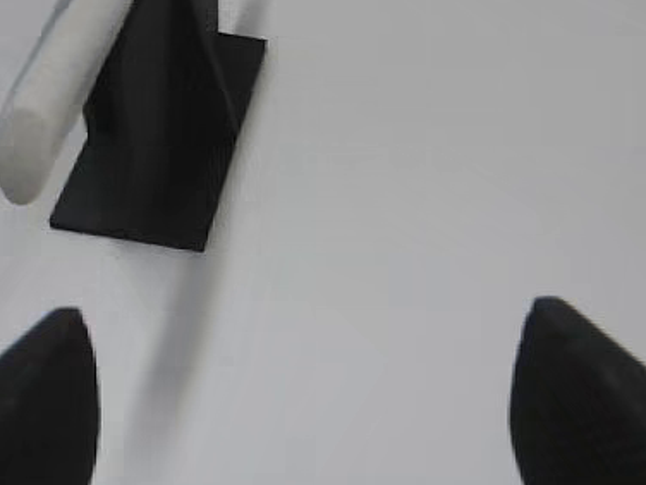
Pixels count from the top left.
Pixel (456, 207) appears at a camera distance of 18 in.
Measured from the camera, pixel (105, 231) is 16 in away.
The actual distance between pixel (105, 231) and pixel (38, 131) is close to 6 in.
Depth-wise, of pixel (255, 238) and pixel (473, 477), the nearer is pixel (473, 477).
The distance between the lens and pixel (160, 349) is 15 in.
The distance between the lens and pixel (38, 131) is 10 in.
